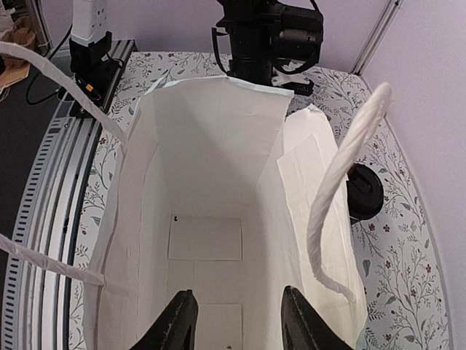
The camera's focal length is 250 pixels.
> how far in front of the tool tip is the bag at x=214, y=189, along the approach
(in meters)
0.208 m
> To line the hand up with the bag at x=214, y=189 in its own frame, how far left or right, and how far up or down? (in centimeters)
2.5 cm to the left, then 6.3 cm down
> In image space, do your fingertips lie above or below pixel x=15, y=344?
above
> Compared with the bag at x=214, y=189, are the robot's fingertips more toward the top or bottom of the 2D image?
bottom
